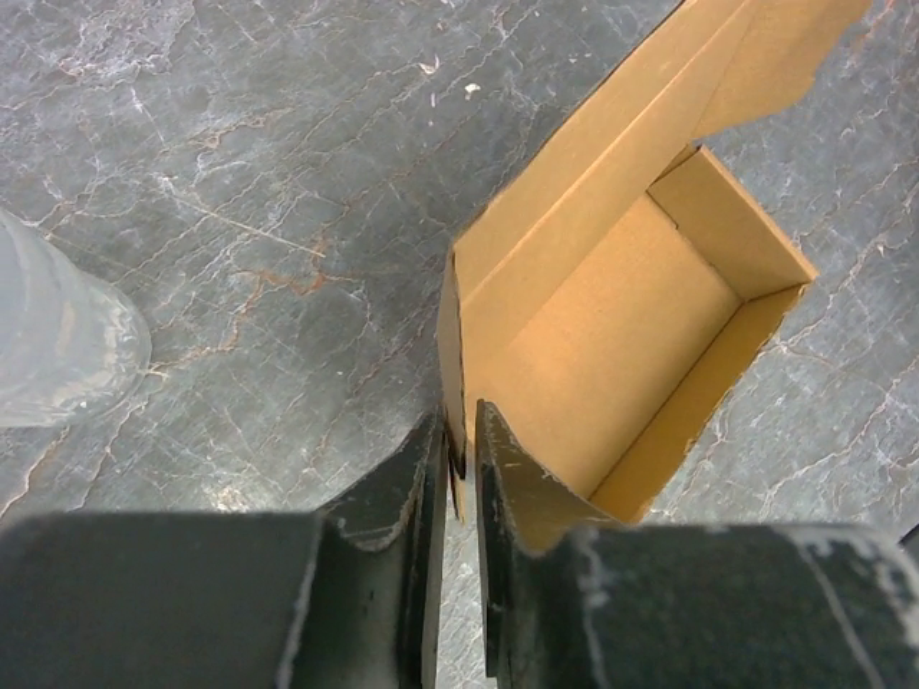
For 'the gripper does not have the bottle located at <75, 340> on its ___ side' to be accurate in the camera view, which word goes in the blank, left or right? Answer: right
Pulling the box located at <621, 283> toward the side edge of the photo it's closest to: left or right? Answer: right
